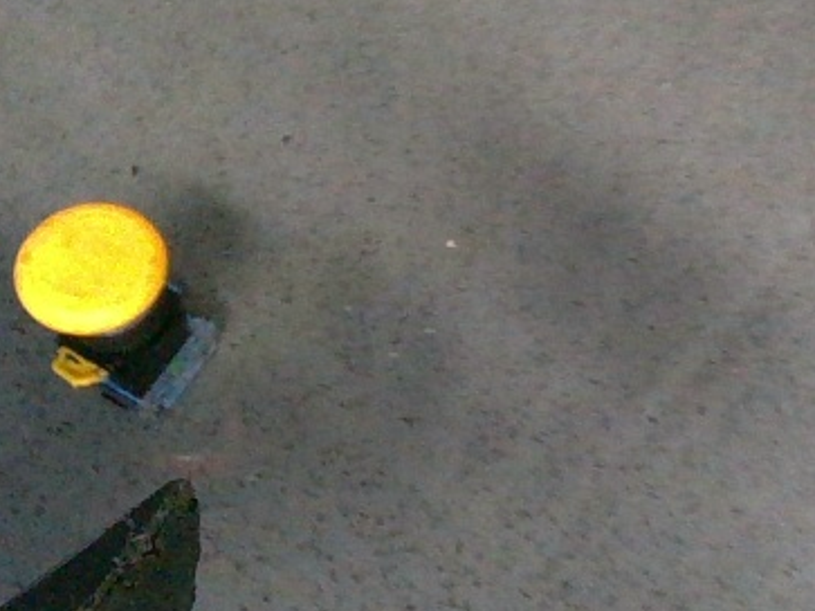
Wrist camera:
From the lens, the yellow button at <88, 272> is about 8 inches away.
